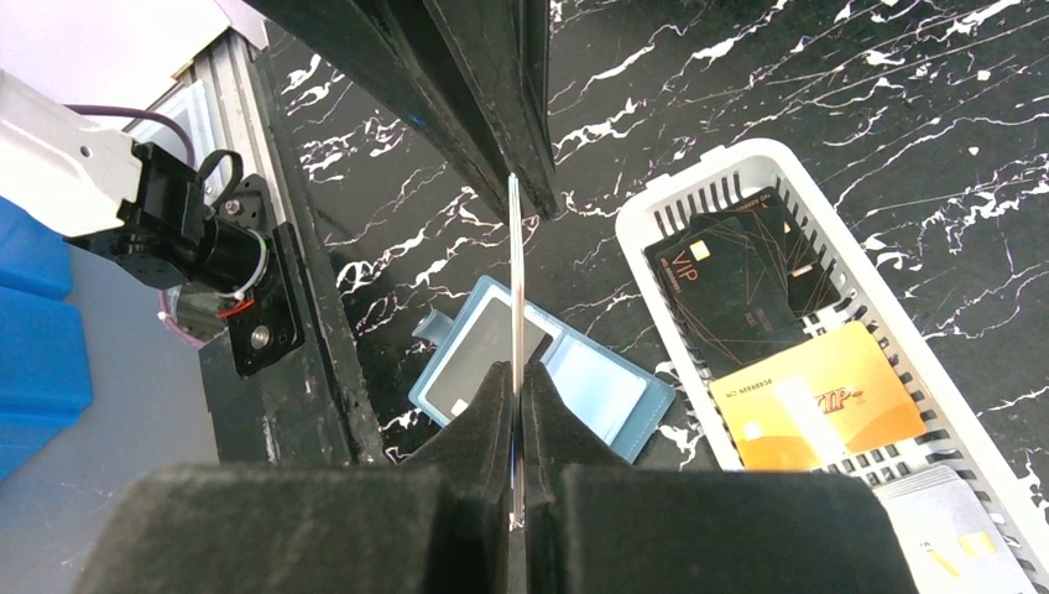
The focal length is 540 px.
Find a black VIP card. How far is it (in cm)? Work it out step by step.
Position in the image: (730, 308)
Edge pixels: (693, 234), (757, 360)
Apparent size = √((757 - 693)² + (360 - 234)²) = 141 px
True size ≈ 8.4 cm
Depth = focal length · true size / apparent size = 540 · 8.4 / 141 = 32.2 cm
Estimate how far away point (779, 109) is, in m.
0.348
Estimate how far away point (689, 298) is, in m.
0.321
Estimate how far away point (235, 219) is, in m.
0.520
